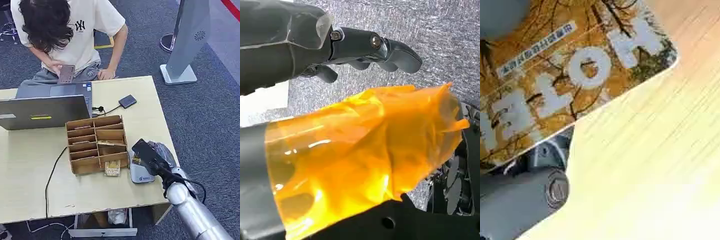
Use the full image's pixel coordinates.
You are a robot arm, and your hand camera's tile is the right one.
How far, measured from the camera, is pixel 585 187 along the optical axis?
25.2 centimetres

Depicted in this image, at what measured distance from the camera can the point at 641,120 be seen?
24.3 centimetres

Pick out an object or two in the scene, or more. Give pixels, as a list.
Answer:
- hotel key card [550, 22]

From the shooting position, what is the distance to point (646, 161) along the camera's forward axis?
261mm

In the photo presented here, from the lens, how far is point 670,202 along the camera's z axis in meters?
0.288

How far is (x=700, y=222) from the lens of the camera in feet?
1.018

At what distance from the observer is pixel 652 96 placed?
23.8cm

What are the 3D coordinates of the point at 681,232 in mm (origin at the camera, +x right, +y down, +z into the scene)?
(47, 67, 308)

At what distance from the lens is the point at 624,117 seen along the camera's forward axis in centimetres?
23.7

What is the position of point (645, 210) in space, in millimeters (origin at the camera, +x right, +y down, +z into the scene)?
(24, 50, 282)

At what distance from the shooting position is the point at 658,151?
260mm
